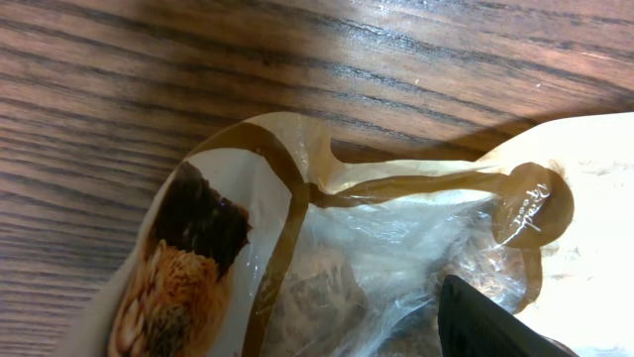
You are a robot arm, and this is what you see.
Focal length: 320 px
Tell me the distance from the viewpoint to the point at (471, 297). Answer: around 78 millimetres
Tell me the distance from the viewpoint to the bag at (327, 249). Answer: around 92 millimetres
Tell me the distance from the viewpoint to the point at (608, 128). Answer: around 89 millimetres
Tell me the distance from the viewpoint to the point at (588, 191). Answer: around 96 millimetres
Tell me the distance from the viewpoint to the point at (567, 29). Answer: around 80 millimetres
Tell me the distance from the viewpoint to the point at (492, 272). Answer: around 102 millimetres
